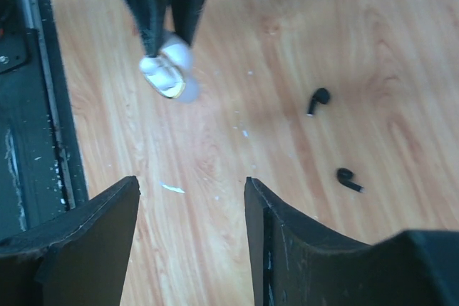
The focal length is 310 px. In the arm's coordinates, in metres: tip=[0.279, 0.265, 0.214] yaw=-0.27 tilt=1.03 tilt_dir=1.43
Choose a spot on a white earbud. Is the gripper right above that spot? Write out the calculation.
White earbud: at (166, 68)
Where the gripper would land: (236, 188)
Gap right in the image ≈ -0.030 m
Gap up in the image ≈ 0.082 m
Image right, in the arm's axes = (cos(yaw), sin(yaw)) = (cos(-0.27), sin(-0.27)) = (0.964, -0.267)
Image up, in the arm's axes = (-sin(yaw), cos(yaw)) = (0.267, 0.964)
Move = gap right × image right + gap up × image up = -0.030 × (0.964, -0.267) + 0.082 × (0.267, 0.964) = (-0.007, 0.087) m
New position = tip + move = (0.279, 0.265) + (-0.007, 0.087) = (0.272, 0.352) m
Distance to move = √((-0.007)² + 0.087²) = 0.087 m
Lined up (within 0.02 m)? 0.087 ≥ 0.02, so no
